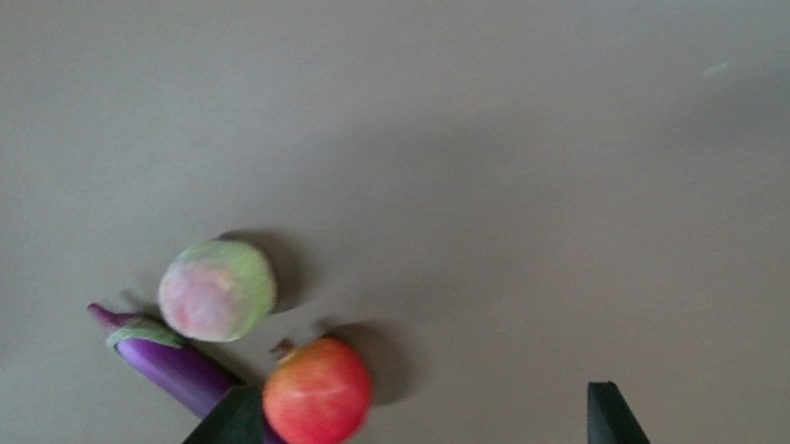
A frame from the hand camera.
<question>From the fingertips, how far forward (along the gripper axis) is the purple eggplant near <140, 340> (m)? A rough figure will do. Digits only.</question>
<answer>0.26</answer>
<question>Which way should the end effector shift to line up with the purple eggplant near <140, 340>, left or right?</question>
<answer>left</answer>
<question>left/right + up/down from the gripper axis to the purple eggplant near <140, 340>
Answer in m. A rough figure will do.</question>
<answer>left: 0.24, down: 0.09</answer>
